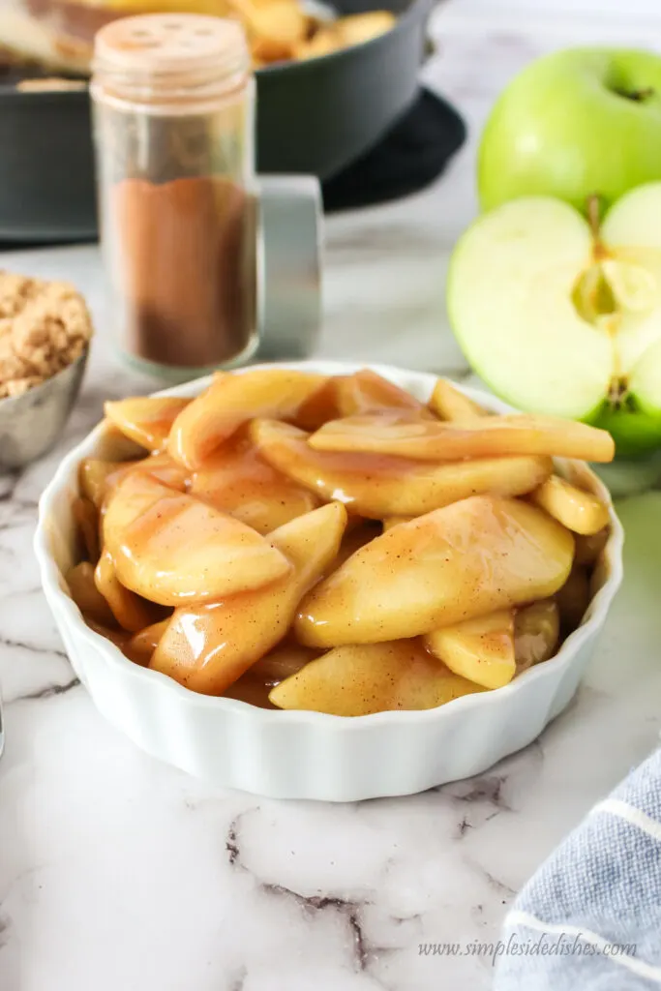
| length (the glass spice jar at 177,190) | 106 millimetres. |
| width (the glass spice jar at 177,190) | 44 millimetres. |
| the fried apple at 464,436 length estimate | 70 millimetres. |
| closer to camera (the white fluted dish at 313,735 vs the glass spice jar at 177,190) | The white fluted dish. |
